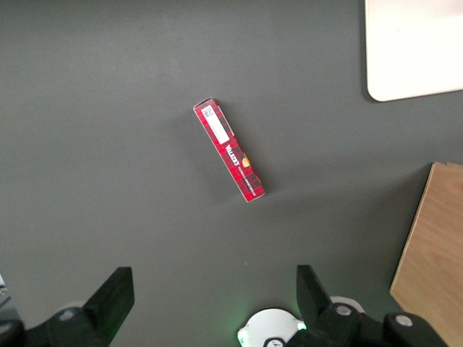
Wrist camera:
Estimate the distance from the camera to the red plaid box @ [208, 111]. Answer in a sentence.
I'd estimate 51.9 centimetres.
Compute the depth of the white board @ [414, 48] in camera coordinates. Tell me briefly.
Maybe 57.4 centimetres.
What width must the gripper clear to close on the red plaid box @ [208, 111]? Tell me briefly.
4.1 centimetres or so.
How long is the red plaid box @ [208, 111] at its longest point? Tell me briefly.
Around 22.1 centimetres, longest side.
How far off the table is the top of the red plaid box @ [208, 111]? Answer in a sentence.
It reaches 9.8 centimetres.
